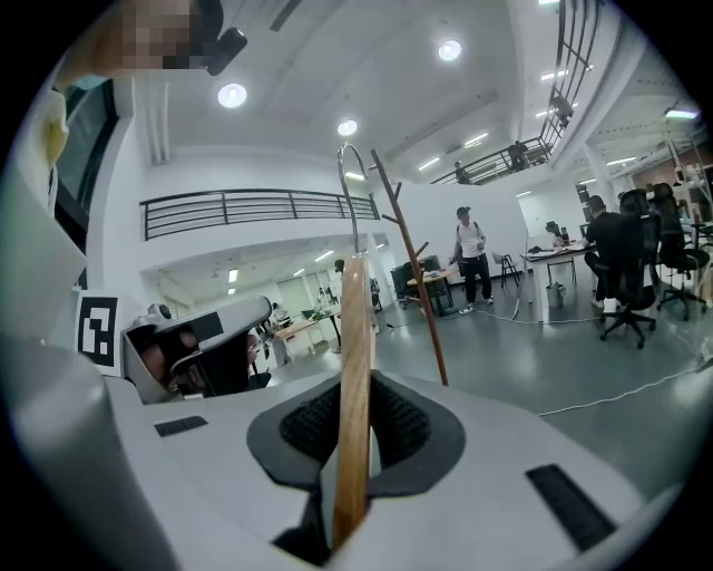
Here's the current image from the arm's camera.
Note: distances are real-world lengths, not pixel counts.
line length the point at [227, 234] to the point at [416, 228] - 4.90m
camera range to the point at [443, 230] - 4.40m
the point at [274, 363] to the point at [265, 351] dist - 0.48m
